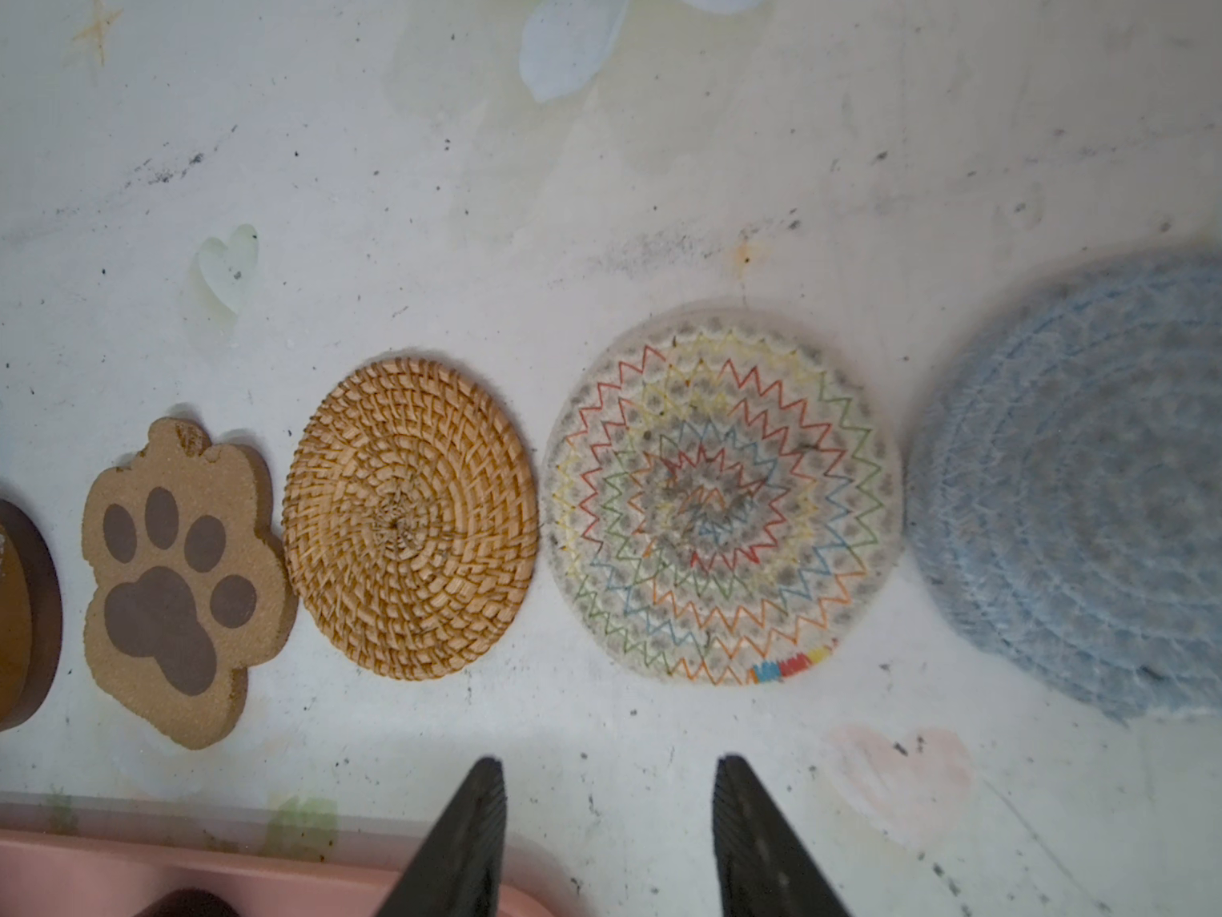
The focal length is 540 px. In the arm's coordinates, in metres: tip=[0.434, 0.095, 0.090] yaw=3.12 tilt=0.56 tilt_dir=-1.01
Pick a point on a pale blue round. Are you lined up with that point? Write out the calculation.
Pale blue round: pixel (1149, 469)
Spot straight below the gripper: (680, 656)
Gap right in the image ≈ 0.113 m
Gap up in the image ≈ 0.052 m
Image right, in the arm's axes = (cos(yaw), sin(yaw)) = (cos(3.12), sin(3.12)) = (-1.000, 0.022)
Image up, in the arm's axes = (-sin(yaw), cos(yaw)) = (-0.022, -1.000)
Move = gap right × image right + gap up × image up = 0.113 × (-1.000, 0.022) + 0.052 × (-0.022, -1.000) = (-0.114, -0.050) m
Goal = tip + move = (0.434, 0.095) + (-0.114, -0.050) = (0.320, 0.045) m
Distance to move = √((-0.114)² + (-0.050)²) = 0.124 m
Lined up (within 0.02 m)? 0.124 ≥ 0.02, so no
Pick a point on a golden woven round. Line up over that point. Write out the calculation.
Golden woven round: pixel (412, 503)
Spot straight below the gripper: (680, 656)
Gap right in the image ≈ -0.095 m
Gap up in the image ≈ 0.042 m
Image right, in the arm's axes = (cos(yaw), sin(yaw)) = (cos(3.12), sin(3.12)) = (-1.000, 0.022)
Image up, in the arm's axes = (-sin(yaw), cos(yaw)) = (-0.022, -1.000)
Move = gap right × image right + gap up × image up = -0.095 × (-1.000, 0.022) + 0.042 × (-0.022, -1.000) = (0.094, -0.044) m
Goal = tip + move = (0.434, 0.095) + (0.094, -0.044) = (0.528, 0.051) m
Distance to move = √(0.094² + (-0.044)²) = 0.104 m
Lined up before the move (within 0.02 m)? 0.104 ≥ 0.02, so no
